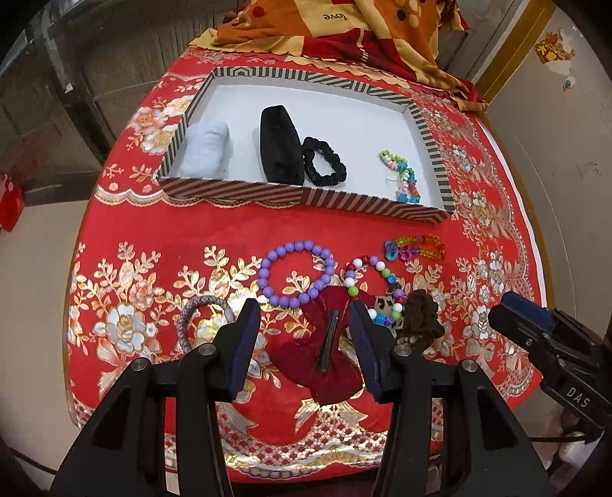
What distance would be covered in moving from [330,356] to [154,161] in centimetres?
28.9

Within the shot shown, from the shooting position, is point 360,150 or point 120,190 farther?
point 360,150

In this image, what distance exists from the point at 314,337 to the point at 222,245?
0.120m

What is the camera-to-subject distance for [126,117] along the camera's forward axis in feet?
2.359

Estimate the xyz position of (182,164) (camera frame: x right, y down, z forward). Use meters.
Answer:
(-0.119, -0.085, 0.200)

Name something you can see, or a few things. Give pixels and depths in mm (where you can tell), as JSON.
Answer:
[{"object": "rainbow clear-bead bracelet", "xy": [414, 246]}, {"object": "grey braided hair tie", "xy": [199, 317]}, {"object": "striped tray", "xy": [306, 197], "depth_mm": 222}, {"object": "purple bead bracelet", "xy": [296, 273]}, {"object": "dark red bow hair clip", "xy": [306, 363], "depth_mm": 180}, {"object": "pale blue scrunchie", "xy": [206, 151], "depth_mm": 205}]

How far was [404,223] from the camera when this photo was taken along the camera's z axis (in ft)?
0.848

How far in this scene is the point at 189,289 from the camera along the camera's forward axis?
19.6cm

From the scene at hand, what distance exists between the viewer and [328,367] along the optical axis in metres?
0.176

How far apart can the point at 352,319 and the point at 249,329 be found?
5.1cm

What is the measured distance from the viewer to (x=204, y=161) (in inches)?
7.95

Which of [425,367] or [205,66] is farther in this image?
[205,66]

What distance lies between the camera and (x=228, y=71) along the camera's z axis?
0.272 metres

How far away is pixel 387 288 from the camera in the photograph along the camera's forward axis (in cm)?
22.7

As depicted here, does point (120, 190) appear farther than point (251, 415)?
Yes

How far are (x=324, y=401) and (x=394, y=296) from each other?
11.7cm

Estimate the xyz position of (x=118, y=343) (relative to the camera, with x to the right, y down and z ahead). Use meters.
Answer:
(-0.179, 0.091, 0.164)

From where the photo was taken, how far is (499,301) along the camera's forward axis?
0.248 meters
